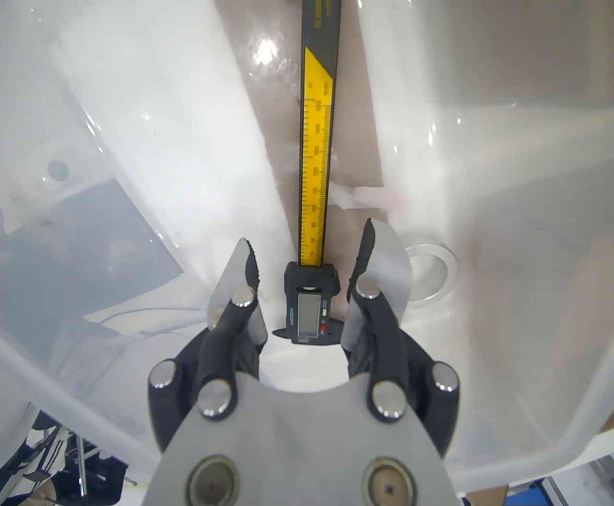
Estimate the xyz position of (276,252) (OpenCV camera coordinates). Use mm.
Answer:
(-20, 5, 151)

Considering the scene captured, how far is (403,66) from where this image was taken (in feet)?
0.330

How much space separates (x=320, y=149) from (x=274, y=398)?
0.098m

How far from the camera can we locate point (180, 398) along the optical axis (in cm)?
6.2

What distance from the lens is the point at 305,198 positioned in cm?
11.7

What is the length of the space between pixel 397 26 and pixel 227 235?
0.448 feet

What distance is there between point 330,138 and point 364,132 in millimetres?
22

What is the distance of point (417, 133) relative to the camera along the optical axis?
11.4 centimetres

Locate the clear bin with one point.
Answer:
[479, 144]

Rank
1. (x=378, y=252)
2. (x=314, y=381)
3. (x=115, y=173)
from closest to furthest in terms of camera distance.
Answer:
(x=378, y=252)
(x=115, y=173)
(x=314, y=381)

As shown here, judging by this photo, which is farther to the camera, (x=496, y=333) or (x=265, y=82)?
(x=496, y=333)

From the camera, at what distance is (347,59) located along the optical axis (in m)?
0.100

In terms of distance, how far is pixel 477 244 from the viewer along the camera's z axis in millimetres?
144

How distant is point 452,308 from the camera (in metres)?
0.171

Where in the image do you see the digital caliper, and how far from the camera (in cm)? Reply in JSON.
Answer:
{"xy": [314, 181], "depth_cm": 11.3}

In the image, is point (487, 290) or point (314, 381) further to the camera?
point (314, 381)

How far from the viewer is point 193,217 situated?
0.140 meters

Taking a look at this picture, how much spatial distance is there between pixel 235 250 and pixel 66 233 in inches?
5.35

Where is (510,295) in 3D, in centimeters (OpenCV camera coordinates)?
(15.0, 3.7, 16.3)
